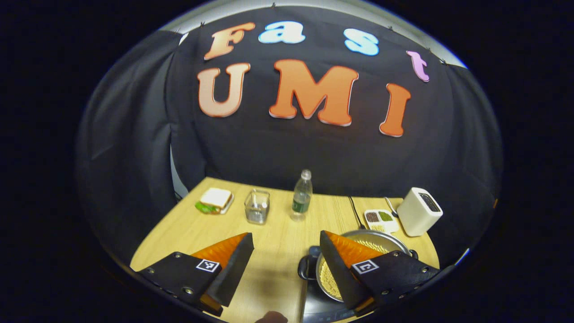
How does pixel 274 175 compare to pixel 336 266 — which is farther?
pixel 274 175

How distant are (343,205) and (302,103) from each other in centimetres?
53.9

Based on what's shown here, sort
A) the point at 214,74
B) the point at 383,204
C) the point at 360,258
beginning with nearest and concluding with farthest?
the point at 360,258 → the point at 214,74 → the point at 383,204

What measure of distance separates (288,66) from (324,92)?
0.573 feet

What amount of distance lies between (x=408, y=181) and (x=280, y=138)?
811mm

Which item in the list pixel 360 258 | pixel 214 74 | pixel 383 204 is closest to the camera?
pixel 360 258

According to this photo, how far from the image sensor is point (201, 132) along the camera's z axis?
64.8 cm

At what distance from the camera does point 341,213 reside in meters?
0.561

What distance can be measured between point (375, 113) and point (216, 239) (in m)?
0.785

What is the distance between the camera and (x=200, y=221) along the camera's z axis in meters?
0.430

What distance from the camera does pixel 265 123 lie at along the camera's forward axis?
572 millimetres

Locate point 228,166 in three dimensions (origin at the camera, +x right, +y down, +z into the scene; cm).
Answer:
(-33.8, 1.4, 78.2)

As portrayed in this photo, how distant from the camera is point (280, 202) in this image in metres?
0.621

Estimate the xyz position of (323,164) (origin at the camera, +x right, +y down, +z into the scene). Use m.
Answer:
(0.174, 0.002, 0.667)

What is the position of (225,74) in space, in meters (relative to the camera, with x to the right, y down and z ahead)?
(-0.255, -0.420, 0.444)

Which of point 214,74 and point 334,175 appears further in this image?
point 334,175

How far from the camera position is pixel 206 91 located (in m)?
0.499

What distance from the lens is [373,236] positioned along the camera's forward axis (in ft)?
1.039

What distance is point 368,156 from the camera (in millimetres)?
590

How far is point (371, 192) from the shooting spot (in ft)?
2.424

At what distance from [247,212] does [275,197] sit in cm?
19.6

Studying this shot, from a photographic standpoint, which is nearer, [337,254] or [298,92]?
[337,254]

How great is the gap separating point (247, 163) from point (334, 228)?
0.554 metres
